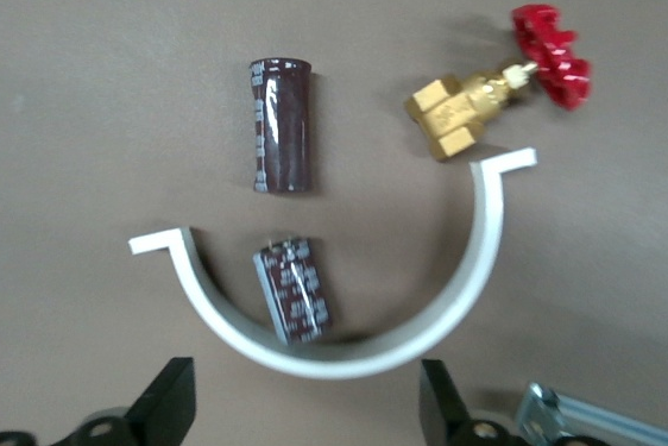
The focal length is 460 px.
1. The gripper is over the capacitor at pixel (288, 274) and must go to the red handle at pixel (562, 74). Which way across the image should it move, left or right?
right
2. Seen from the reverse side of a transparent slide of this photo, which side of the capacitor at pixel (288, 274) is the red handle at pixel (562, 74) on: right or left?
left
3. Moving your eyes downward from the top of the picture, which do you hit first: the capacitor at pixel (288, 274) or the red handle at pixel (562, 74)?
the red handle
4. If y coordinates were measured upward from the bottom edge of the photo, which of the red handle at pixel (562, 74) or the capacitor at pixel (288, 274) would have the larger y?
the red handle
